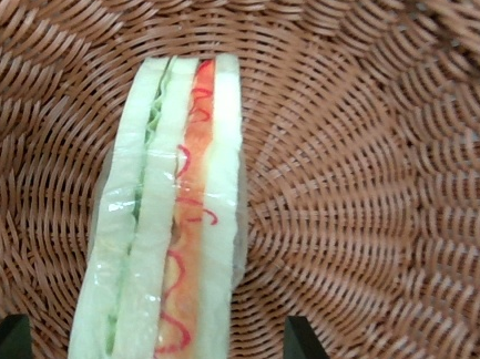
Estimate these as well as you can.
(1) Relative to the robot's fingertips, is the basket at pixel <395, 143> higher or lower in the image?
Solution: higher
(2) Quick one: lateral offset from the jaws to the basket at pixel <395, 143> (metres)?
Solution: right 0.119
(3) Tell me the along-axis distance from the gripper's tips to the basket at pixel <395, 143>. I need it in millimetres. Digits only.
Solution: 73
